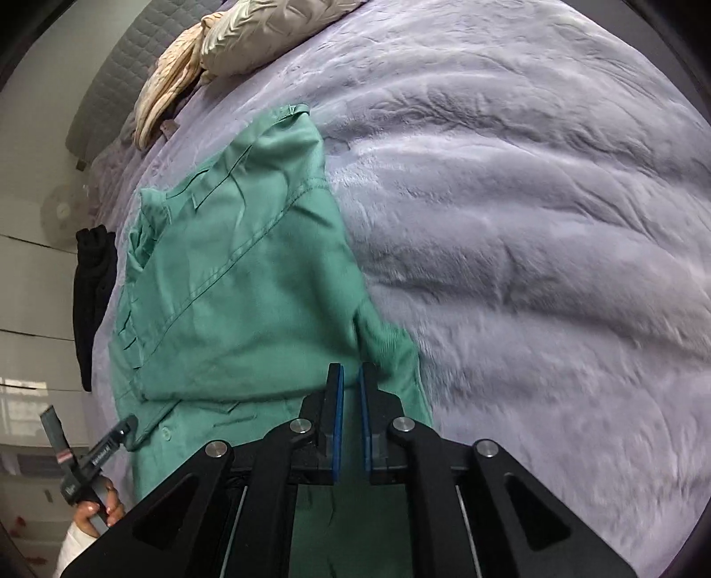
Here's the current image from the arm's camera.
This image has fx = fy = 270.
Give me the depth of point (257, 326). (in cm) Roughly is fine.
It's roughly 16 cm from the lens.
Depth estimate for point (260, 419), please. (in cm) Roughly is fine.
Estimated at 16 cm.
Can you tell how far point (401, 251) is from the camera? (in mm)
About 131 mm from the camera.
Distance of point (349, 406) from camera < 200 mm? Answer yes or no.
Yes.
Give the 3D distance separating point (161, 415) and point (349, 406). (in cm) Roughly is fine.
Roughly 24 cm in a straight line.
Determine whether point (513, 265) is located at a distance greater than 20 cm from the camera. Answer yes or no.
No.
